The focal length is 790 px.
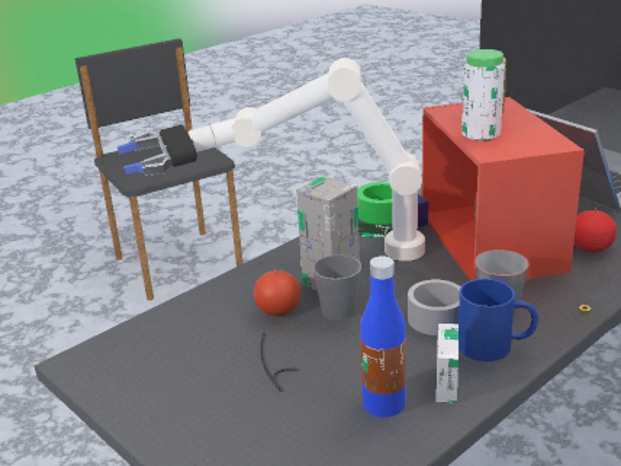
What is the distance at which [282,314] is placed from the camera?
132.5cm

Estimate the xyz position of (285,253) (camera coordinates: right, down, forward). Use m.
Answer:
(-0.049, 0.040, 1.540)

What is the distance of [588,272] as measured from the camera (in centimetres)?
141.9

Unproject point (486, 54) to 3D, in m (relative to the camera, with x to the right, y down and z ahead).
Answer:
(0.292, -0.295, 1.325)

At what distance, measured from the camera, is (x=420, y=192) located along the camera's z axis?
5.489 ft

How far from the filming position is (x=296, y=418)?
111.2 centimetres

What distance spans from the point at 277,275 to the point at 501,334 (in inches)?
14.67

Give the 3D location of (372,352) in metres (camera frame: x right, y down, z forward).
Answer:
(0.082, 0.159, 1.061)

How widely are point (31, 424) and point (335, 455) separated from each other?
1.64 metres

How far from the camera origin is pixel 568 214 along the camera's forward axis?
1.36 meters

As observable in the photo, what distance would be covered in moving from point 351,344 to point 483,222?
30.7cm

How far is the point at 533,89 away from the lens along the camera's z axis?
2.57 m

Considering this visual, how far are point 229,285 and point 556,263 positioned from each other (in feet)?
1.91

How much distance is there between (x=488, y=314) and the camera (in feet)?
3.83

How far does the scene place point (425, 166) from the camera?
1.59m

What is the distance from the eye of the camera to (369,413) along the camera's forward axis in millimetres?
1115

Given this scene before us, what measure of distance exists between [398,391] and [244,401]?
0.23m
